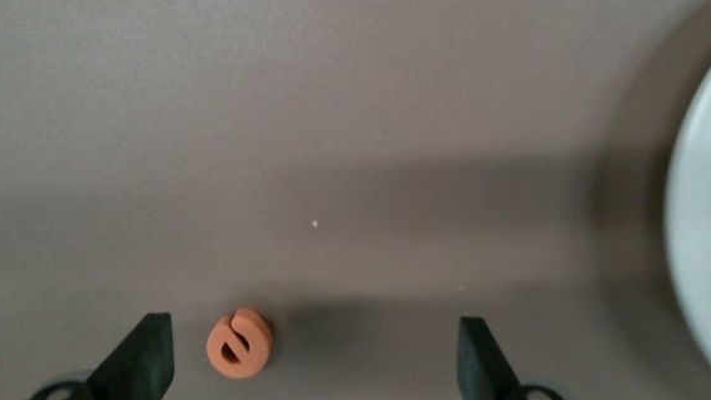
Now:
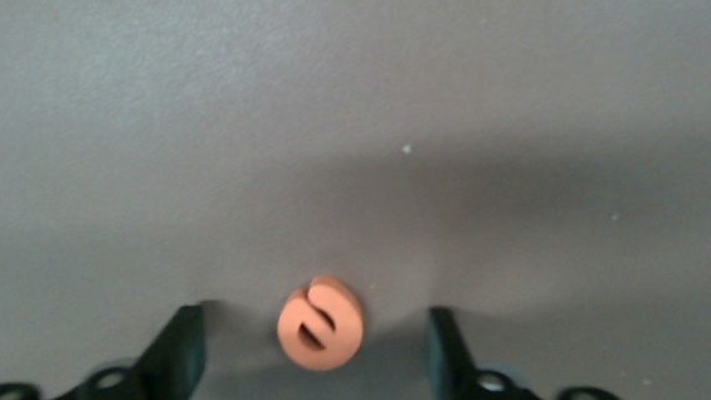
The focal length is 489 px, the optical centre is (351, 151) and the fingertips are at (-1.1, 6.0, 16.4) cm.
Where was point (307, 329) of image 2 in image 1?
[229, 347]
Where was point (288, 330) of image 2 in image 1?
[214, 347]
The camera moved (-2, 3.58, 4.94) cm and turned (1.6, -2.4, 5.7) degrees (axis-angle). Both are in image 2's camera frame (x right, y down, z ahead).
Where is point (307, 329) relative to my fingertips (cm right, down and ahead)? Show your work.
In image 1: (229, 347)
Lens distortion: small
Without the rotation = (229, 347) rotated by (-1.6, 2.4, -5.7) degrees = (270, 371)
Disparity in y = 371 − 329 = 42 px
Pixels from centre = 371 − 151 = 220 px
Depth = (focal length × move down − pixels from centre × move ahead) / disparity = (489 × 3.58 − 220 × 4.94) / 42 = (1750.62 − 1086.8) / 42 = 663.82 / 42 = 15.8 cm
Right of the camera = (x − centre x) × depth / focal length = (307 − 351) × 15.8 / 489 = -1.4 cm
Down from the camera = (y − centre y) × depth / focal length = (329 − 151) × 15.8 / 489 = 5.8 cm
From the fingertips = (right, down, depth) − fingertips = (-1.4, 5.8, 15.8) − (-1.1, 6.0, 16.4) = (-0.3, -0.2, -0.6) cm
Is that point where the fingertips would close? yes
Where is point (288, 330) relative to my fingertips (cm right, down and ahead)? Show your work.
In image 1: (214, 347)
Lens distortion: small
Without the rotation = (214, 347) rotated by (-1.6, 2.4, -5.7) degrees = (255, 373)
Disparity in y = 373 − 330 = 43 px
Pixels from centre = 373 − 151 = 222 px
Depth = (focal length × move down − pixels from centre × move ahead) / disparity = (489 × 3.58 − 222 × 4.94) / 43 = (1750.62 − 1096.68) / 43 = 653.94 / 43 = 15.2 cm
Right of the camera = (x − centre x) × depth / focal length = (288 − 351) × 15.2 / 489 = -2.0 cm
Down from the camera = (y − centre y) × depth / focal length = (330 − 151) × 15.2 / 489 = 5.6 cm
From the fingertips = (right, down, depth) − fingertips = (-2.0, 5.6, 15.2) − (-1.1, 6.0, 16.4) = (-0.9, -0.4, -1.2) cm
Is that point where the fingertips would close? yes
